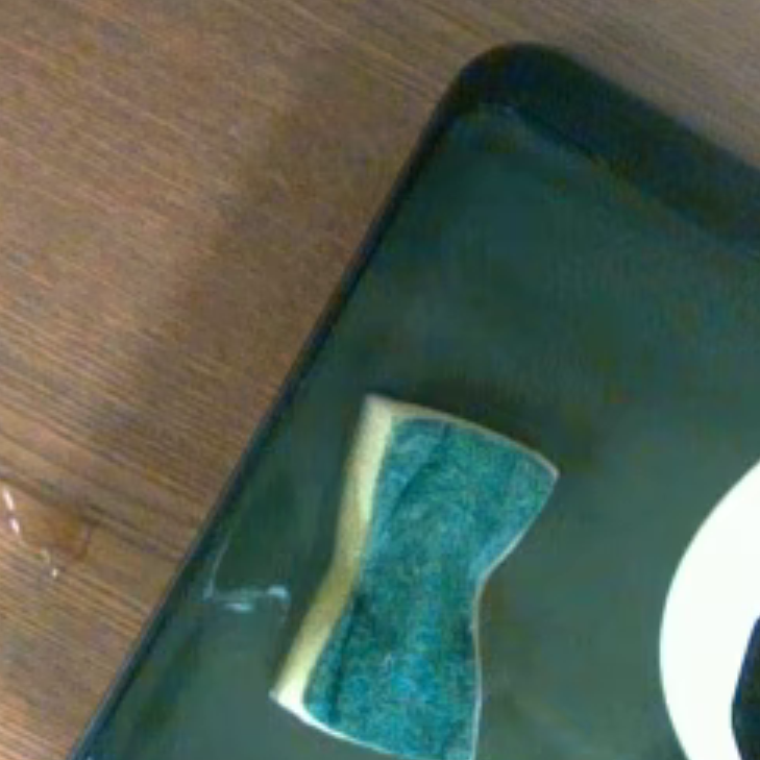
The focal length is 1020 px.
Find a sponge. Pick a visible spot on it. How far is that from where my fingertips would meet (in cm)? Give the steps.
Where the fingertips would meet: pixel (235, 677), depth ≈ 9.5 cm
Sponge: pixel (445, 492), depth ≈ 27.7 cm
Forward = object depth - fingertip depth = 27.7 - 9.5 = 18.2 cm
Right of the fingertips ≈ 5.5 cm
Down from the fingertips ≈ 1.4 cm
Total distance = sqrt(forward^2 + right^2 + down^2) = sqrt(18.2^2 + 5.5^2 + 1.4^2) = 19.1 cm
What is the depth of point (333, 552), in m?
0.300
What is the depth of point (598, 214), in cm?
31.6
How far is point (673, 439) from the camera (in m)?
0.311
